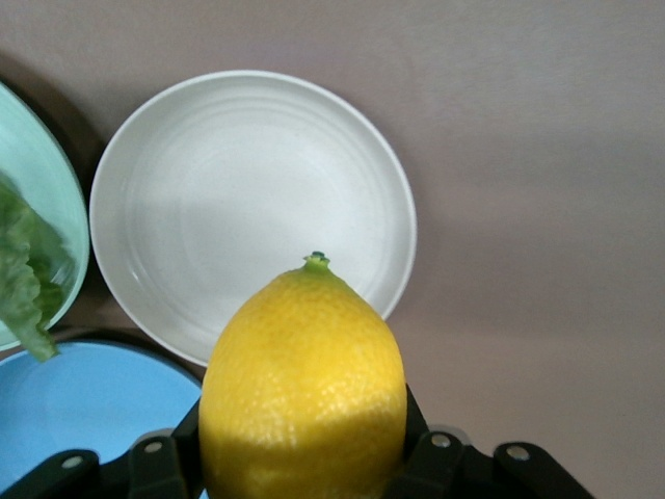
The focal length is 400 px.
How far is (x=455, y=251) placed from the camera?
29.9 cm

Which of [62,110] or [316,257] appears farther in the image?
[62,110]

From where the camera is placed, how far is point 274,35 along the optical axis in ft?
0.800

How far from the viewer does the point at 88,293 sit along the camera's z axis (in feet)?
0.986

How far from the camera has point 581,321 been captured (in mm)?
326

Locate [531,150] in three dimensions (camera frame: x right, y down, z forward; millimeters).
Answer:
(134, -69, 273)

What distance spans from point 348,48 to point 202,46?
0.295 ft

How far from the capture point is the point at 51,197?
0.268 metres

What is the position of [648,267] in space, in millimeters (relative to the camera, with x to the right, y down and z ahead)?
(244, 13, 310)

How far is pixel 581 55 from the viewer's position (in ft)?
0.828

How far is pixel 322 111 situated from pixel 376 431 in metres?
0.195

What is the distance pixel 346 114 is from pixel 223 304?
0.162m

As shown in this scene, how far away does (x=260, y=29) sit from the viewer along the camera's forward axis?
0.242 metres

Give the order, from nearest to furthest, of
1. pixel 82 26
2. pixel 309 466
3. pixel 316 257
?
pixel 309 466
pixel 316 257
pixel 82 26

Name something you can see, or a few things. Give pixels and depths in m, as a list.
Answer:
- lemon (301, 385): 0.105 m

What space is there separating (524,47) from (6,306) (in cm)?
36.1

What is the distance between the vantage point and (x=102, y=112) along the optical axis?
0.841 feet
